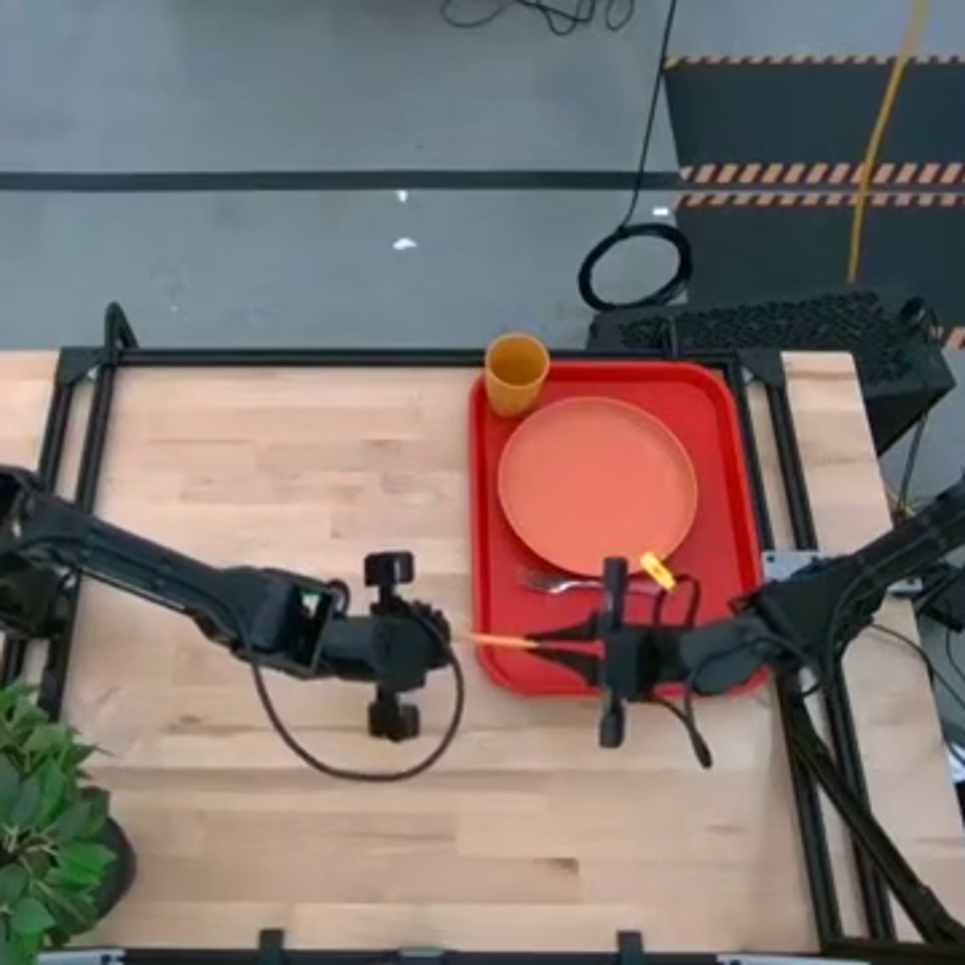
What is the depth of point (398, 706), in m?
0.815
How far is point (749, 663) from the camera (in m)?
0.714
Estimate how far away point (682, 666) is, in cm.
79.7
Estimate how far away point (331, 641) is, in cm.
71.2
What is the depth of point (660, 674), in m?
0.798
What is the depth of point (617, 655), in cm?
76.3
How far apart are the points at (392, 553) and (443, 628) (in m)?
0.098
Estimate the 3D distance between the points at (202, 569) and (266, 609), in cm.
6.2
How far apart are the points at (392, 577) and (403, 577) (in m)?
0.011
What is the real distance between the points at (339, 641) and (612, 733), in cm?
29.0
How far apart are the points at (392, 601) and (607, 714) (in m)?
0.231
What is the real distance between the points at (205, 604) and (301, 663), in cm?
9.5
